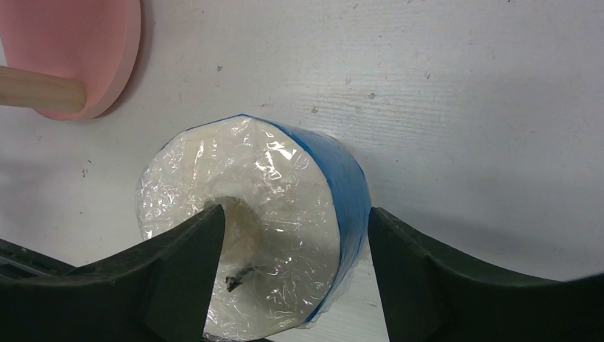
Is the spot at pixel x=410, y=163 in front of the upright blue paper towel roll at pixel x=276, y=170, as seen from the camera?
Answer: nope
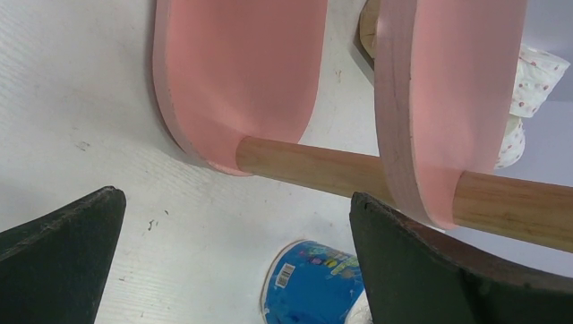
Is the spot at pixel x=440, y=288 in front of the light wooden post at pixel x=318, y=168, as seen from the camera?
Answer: yep
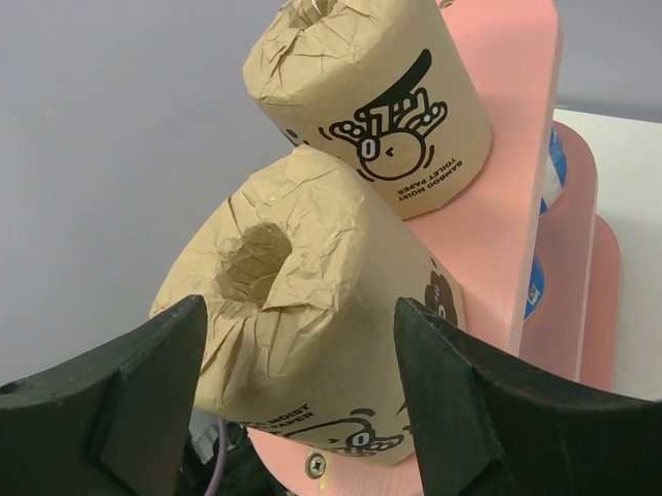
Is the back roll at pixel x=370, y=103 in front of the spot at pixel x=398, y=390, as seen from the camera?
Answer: nope
